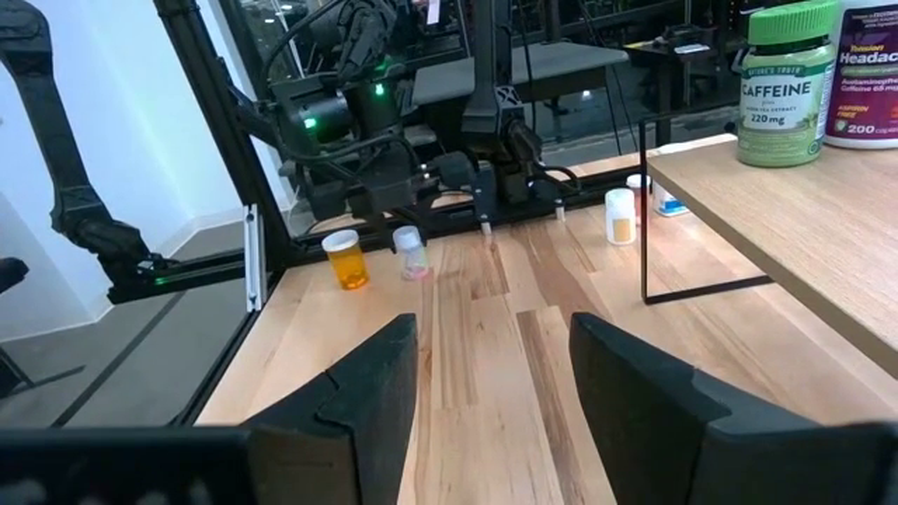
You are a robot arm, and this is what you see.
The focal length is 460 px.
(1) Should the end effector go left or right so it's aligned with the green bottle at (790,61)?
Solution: Right, as far as I can tell.
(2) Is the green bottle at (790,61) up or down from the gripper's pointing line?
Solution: Move the gripper up.
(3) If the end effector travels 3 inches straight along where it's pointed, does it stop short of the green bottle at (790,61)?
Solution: yes
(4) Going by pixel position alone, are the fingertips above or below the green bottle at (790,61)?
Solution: The fingertips appear below the green bottle at (790,61) in the photo.
